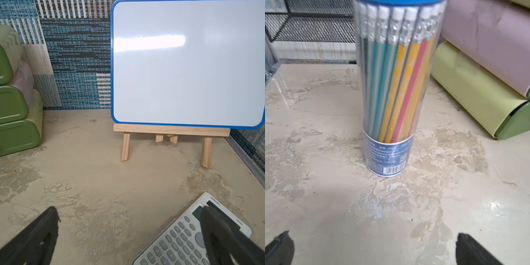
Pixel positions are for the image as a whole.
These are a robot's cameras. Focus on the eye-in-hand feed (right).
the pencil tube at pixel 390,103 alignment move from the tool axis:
right 1 centimetre / up 5 centimetres
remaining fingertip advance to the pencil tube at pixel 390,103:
9 centimetres
